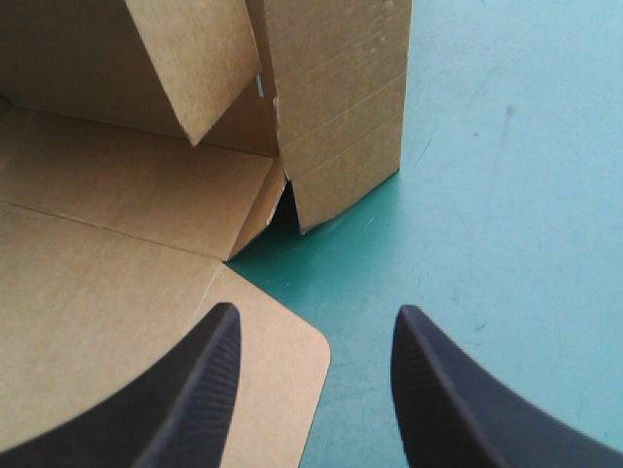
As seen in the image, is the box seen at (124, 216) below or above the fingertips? above
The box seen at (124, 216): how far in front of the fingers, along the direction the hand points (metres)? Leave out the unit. 0.249
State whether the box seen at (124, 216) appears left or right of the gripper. left
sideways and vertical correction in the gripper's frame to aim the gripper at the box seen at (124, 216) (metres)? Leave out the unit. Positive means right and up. -0.148, -0.065
